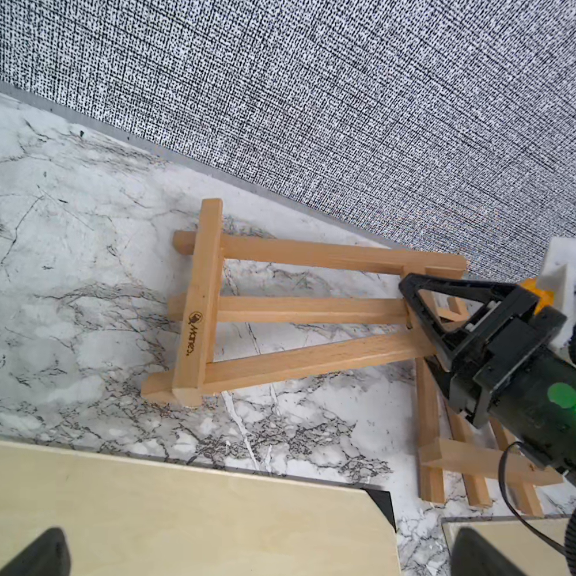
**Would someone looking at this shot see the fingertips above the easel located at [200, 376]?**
No.

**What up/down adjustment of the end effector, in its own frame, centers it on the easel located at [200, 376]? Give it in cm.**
Go 5.9 cm down.

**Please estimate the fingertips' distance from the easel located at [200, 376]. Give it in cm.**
It's 17.2 cm.

